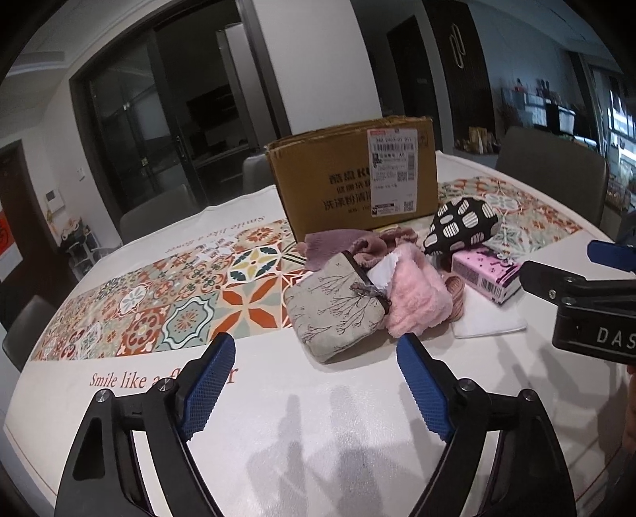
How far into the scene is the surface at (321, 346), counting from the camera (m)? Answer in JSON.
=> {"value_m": 0.181}
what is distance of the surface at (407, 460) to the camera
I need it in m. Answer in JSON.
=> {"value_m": 0.114}
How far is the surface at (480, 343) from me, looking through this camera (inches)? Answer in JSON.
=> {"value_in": 6.5}
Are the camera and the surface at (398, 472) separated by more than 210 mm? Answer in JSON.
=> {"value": false}
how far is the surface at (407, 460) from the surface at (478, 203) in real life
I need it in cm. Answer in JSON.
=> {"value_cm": 23.7}
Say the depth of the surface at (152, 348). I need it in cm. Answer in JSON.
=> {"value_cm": 25.4}
